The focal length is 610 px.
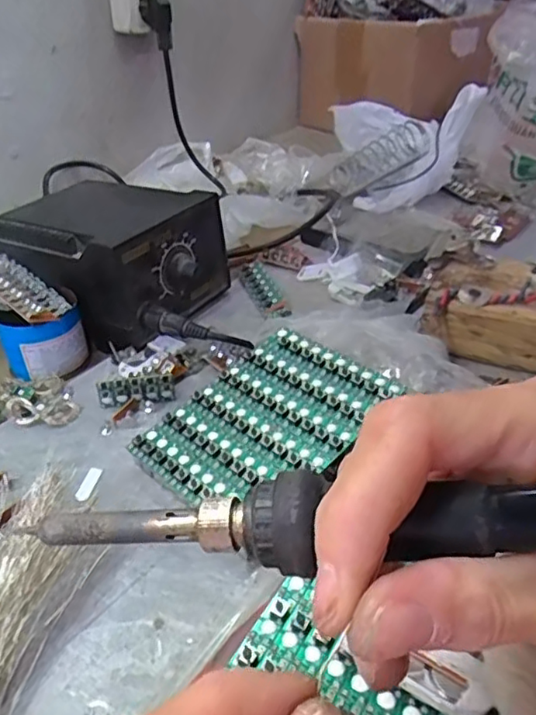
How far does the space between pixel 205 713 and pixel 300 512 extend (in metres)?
0.045

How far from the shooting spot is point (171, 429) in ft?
1.117

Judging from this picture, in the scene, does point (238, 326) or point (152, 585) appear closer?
point (152, 585)

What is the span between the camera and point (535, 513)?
12.6cm

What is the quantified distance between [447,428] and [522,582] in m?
0.033

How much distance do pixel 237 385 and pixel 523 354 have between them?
0.191m

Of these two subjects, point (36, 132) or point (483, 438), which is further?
point (36, 132)

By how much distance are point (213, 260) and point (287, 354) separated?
5.21 inches

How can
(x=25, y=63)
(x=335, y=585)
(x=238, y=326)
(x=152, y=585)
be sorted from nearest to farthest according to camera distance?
(x=335, y=585) → (x=152, y=585) → (x=238, y=326) → (x=25, y=63)

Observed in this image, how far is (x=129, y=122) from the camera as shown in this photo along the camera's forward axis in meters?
0.659

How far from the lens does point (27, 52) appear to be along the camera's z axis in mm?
536

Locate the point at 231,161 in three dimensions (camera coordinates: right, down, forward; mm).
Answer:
(-46, -245, 759)

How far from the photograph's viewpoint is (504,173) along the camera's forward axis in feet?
2.012

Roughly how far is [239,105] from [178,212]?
44.4 centimetres

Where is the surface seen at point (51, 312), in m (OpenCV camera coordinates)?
(-0.143, -0.029, 0.395)

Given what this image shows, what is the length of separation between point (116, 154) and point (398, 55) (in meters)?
0.359

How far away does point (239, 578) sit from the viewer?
0.285 meters

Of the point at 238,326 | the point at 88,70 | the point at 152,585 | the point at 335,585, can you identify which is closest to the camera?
the point at 335,585

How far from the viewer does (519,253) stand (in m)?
0.565

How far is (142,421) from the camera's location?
36.9 cm

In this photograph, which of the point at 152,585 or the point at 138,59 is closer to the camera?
the point at 152,585

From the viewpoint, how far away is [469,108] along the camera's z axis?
59.1cm

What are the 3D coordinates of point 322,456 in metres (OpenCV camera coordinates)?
(0.028, 0.051, 0.316)
